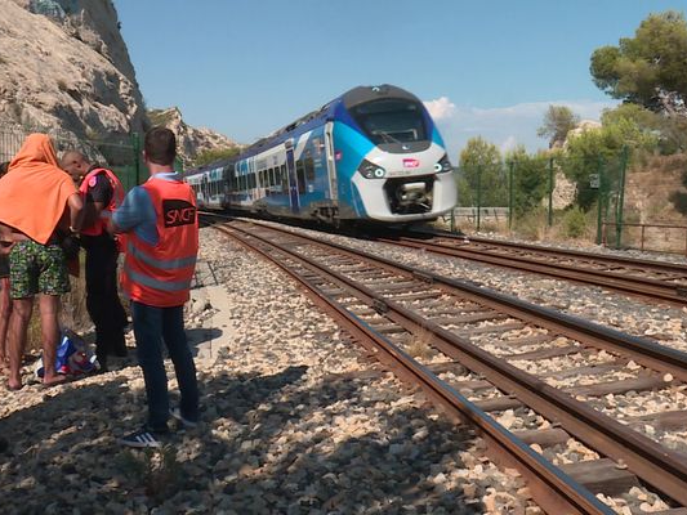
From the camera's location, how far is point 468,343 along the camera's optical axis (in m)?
5.61

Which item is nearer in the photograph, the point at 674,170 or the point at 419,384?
the point at 419,384

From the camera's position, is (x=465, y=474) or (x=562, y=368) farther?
(x=562, y=368)

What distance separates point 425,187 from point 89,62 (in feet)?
84.9

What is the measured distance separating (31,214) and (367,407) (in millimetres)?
2839

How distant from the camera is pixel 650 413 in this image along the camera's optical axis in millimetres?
4154

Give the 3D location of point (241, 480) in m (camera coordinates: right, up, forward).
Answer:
(-0.55, -1.20, 3.49)

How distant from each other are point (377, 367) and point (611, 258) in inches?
294

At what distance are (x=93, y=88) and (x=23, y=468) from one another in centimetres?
3157

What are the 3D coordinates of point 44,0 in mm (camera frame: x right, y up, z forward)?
(-17245, 14830, 37582)

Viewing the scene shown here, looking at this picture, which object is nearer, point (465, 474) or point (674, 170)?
point (465, 474)

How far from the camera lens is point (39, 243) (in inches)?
194

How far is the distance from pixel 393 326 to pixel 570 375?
7.20 ft

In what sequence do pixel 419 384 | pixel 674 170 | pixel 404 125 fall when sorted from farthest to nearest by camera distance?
pixel 674 170, pixel 404 125, pixel 419 384

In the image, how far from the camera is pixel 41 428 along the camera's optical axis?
14.3ft

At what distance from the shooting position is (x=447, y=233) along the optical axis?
1896 centimetres

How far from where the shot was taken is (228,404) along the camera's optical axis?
4.70 m

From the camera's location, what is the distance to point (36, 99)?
79.2 feet

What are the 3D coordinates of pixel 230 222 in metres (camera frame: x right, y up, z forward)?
(-4.95, 1.55, 28.42)

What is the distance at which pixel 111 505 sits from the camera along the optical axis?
323 cm

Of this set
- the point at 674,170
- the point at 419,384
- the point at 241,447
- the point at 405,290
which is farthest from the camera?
the point at 674,170

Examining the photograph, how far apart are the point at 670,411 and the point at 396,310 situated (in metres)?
3.57

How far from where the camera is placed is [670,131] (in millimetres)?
34511
